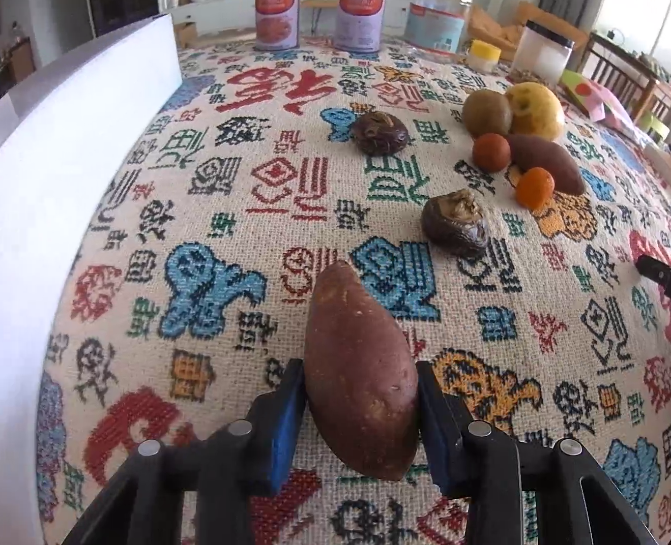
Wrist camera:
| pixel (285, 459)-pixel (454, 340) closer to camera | Pixel (285, 459). |
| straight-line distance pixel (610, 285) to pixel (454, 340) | 14.7 centimetres. |
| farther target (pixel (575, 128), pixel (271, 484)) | Pixel (575, 128). |
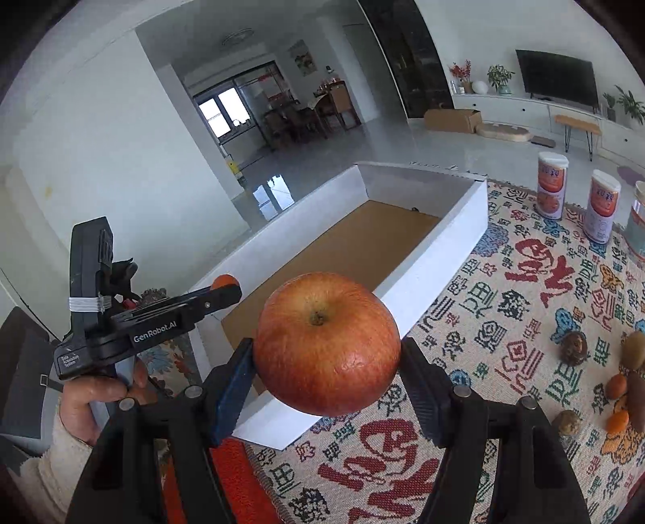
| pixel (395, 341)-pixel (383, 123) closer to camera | Pixel (395, 341). |
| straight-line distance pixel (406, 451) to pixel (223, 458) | 23.6 centimetres. |
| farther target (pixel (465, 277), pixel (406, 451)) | Pixel (465, 277). |
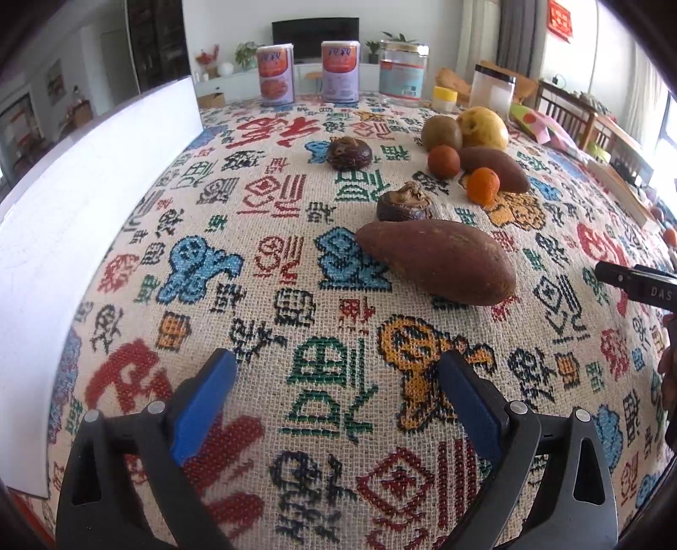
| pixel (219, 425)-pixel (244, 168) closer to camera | Pixel (219, 425). |
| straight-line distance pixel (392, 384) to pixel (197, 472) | 9.7 centimetres. |
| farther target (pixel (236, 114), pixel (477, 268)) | Pixel (236, 114). |
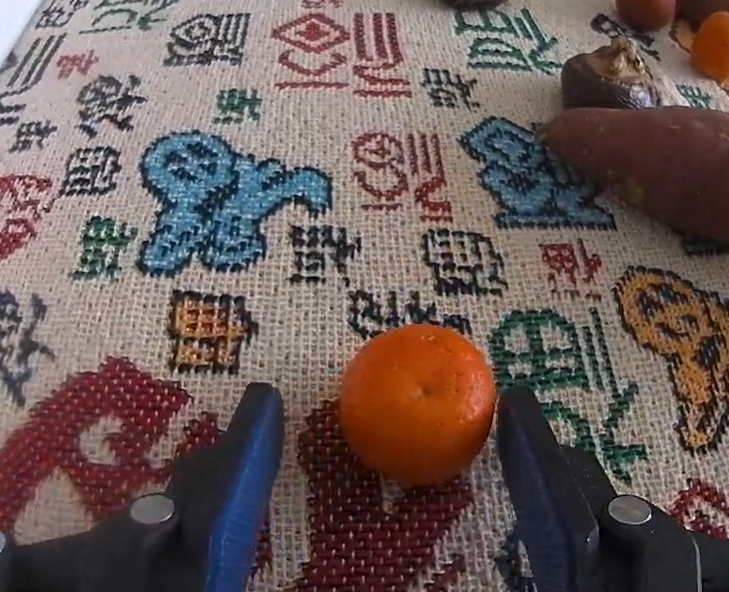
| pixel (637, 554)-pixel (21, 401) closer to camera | Pixel (637, 554). |
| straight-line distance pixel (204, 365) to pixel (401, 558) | 6.5 centimetres. |
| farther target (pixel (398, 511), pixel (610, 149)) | Pixel (610, 149). |
